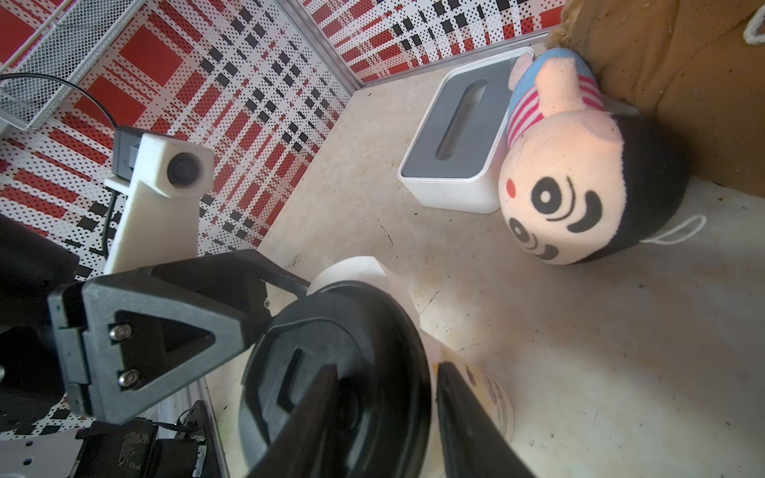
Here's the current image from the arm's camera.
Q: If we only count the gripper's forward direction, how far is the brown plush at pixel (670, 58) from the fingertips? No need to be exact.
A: 14 cm
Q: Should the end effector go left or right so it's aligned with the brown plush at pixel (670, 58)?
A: right
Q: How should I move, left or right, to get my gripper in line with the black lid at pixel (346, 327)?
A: left
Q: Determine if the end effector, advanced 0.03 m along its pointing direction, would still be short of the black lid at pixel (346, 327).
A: no
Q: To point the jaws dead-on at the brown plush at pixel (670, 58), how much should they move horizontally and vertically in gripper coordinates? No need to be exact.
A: right 18 cm / up 11 cm
